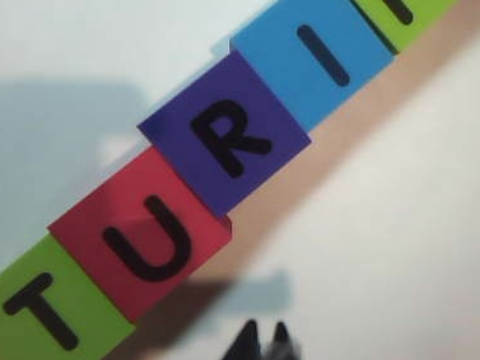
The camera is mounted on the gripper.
Query: Starting at the lime green block at x=17, y=346 in the picture, would you move down or up to reach the red block at x=140, y=233?
Result: Up.
Query: Check this for me: is the red block at x=140, y=233 wider than 2.7 cm?
Result: Yep.
Query: With the red block at x=140, y=233 as reference, answer right or left: where is the lime green block at x=17, y=346 in the image?
Result: Left.
